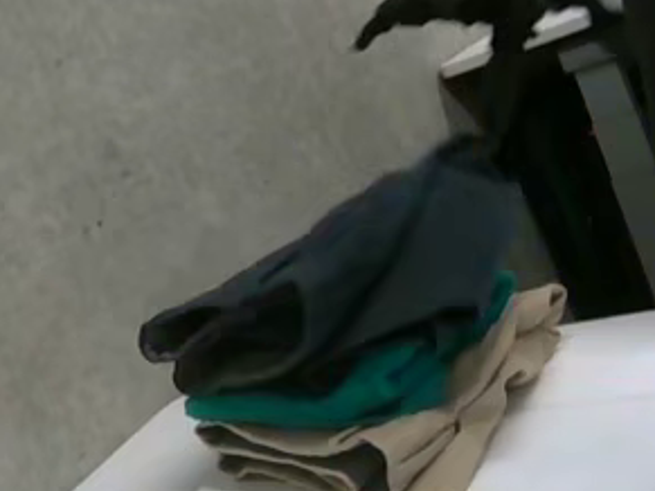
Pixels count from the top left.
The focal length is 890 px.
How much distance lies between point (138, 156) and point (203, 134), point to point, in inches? 5.1 inches
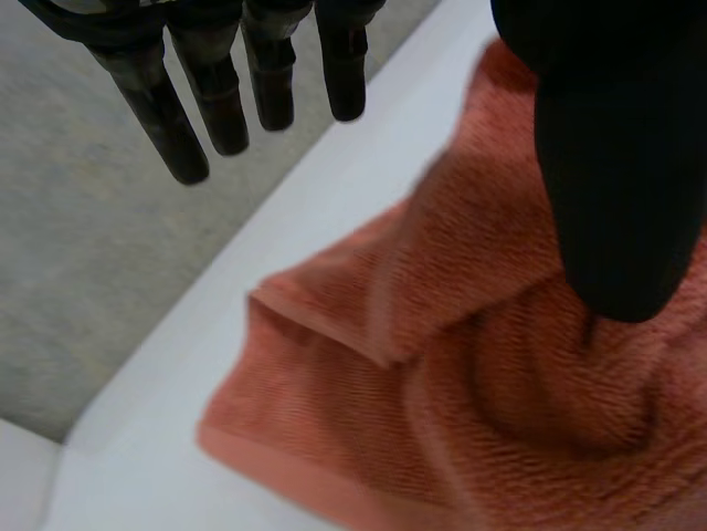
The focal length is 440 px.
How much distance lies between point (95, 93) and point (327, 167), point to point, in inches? 10.2 inches
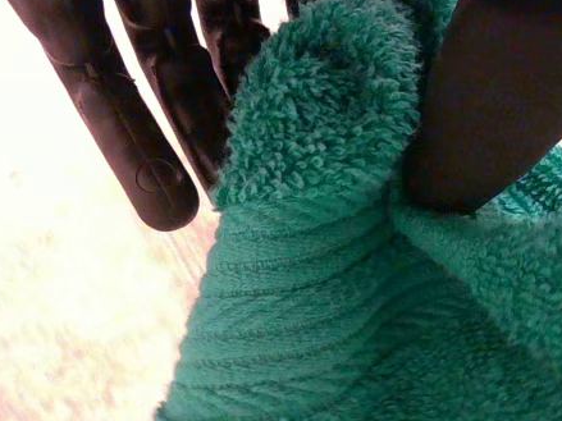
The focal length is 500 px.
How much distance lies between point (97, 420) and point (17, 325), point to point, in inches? 5.8 inches
